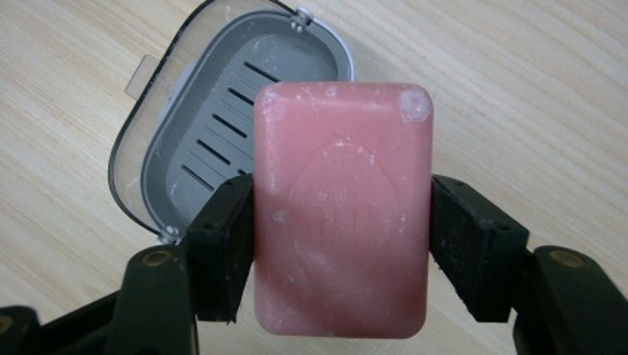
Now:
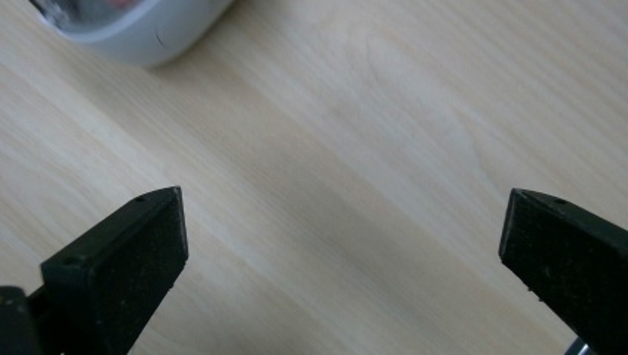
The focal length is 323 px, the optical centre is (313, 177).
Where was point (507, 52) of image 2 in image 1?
[574, 161]
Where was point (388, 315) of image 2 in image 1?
out of view
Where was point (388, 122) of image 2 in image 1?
hidden
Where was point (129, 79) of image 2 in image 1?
hidden
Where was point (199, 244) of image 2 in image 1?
out of view
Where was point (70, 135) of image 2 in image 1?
hidden
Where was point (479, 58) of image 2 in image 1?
[542, 171]
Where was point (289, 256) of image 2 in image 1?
out of view
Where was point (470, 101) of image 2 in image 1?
[534, 217]
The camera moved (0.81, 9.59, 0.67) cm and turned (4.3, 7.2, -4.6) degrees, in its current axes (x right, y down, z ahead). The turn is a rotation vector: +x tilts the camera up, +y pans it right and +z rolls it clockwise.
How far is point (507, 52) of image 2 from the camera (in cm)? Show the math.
In image 1: (574, 161)
Lens distortion: small
Corrected for the turn = (574, 161) rotated by (-4.3, -7.2, 4.6) degrees = (513, 203)
Shift in y = 203 - 52 = 151 px
Pixels from centre = 203 - 177 = 26 px
Depth = (focal length * move down - pixels from centre * move ahead) / shift = (323 * 9.59 - 26 * 0.67) / 151 = (3097.57 - 17.42) / 151 = 3080.15 / 151 = 20.4 cm
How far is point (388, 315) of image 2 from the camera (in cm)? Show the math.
In image 1: out of view, so can't triangulate
Depth ≈ 18.9 cm
